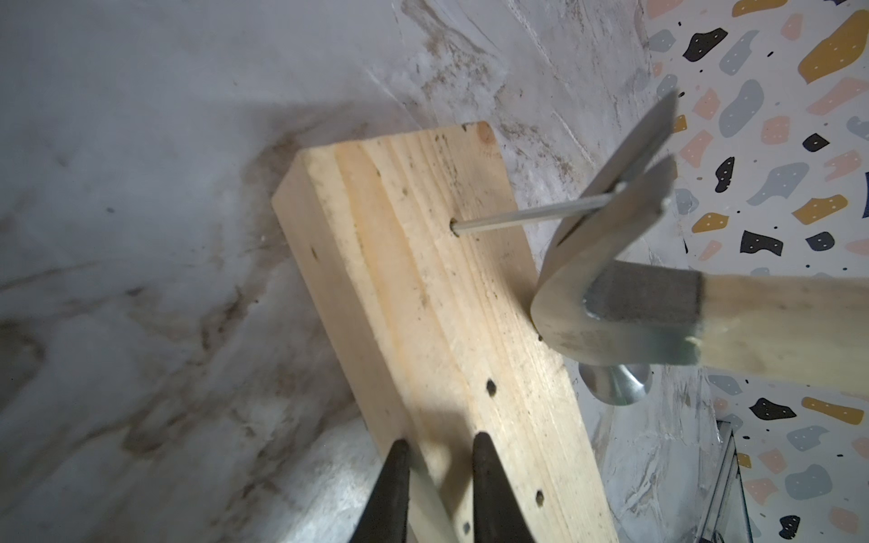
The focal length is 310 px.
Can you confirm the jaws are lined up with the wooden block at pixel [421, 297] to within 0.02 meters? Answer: No.
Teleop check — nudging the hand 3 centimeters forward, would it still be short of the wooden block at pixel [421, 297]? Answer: No.
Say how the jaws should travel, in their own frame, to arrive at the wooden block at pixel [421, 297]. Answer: 0.002 meters to the left / 0.044 meters up / 0.015 meters forward.
